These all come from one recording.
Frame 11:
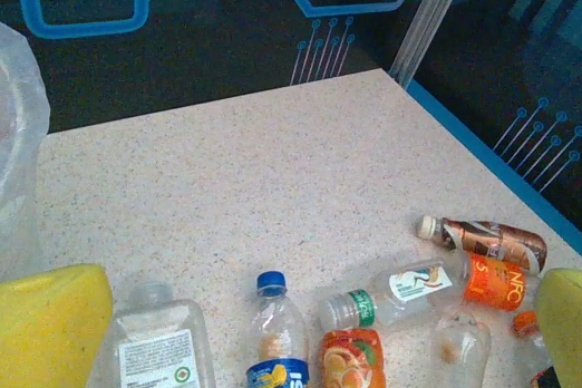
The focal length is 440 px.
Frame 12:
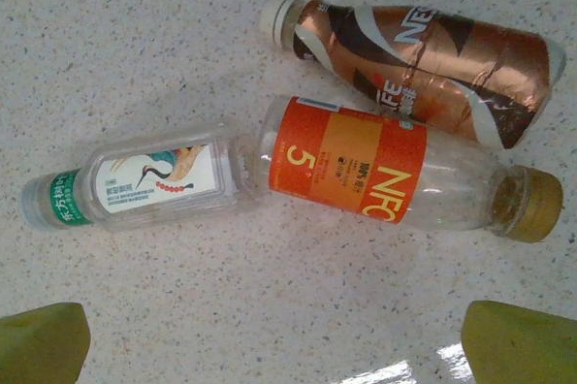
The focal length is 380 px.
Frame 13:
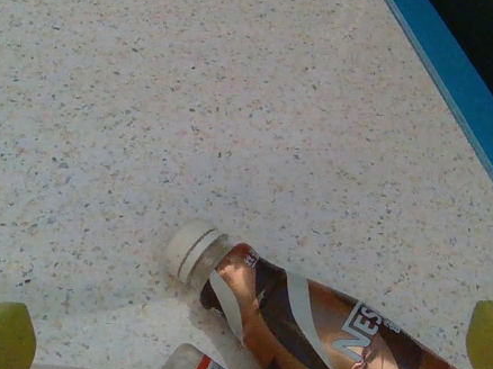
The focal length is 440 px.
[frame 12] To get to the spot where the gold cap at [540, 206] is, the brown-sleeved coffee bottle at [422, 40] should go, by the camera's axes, 6 cm right, 8 cm down and 0 cm back.
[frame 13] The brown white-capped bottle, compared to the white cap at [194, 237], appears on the right side in the image.
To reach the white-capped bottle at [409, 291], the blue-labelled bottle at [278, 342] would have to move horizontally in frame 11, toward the right.
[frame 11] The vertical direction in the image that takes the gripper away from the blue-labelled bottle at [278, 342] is up.
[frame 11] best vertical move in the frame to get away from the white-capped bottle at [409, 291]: up
